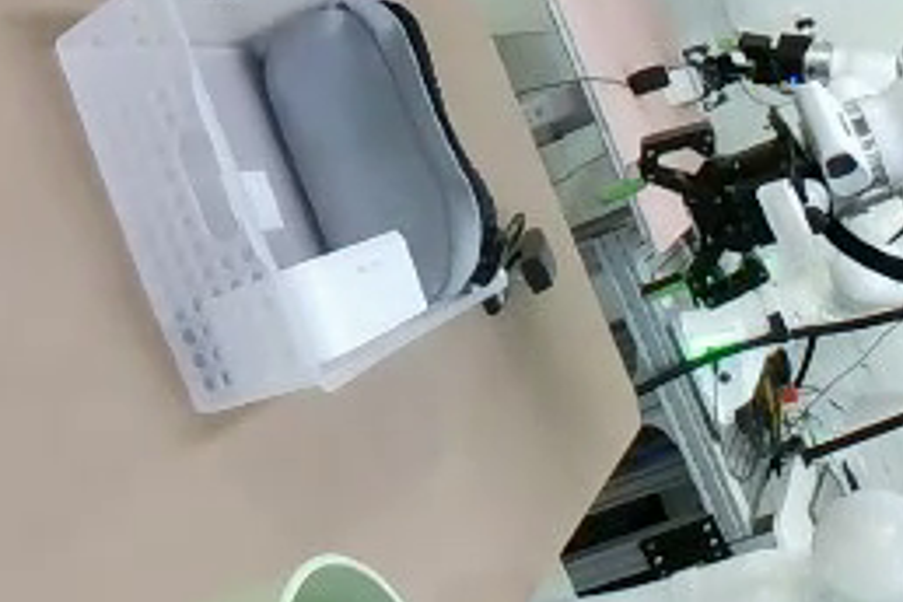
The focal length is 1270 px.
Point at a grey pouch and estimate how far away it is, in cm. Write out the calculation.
Pixel: (337, 113)
Edges: (315, 8), (440, 301)
Apparent size = sqrt((440 - 315)^2 + (301 - 8)^2) = 319 px
Real size ≈ 18.8 cm
Distance = focal length * real size / apparent size = 1270 * 18.8 / 319 = 74.8 cm
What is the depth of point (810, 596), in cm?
101.5
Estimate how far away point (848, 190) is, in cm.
95.1
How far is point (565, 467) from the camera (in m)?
1.006
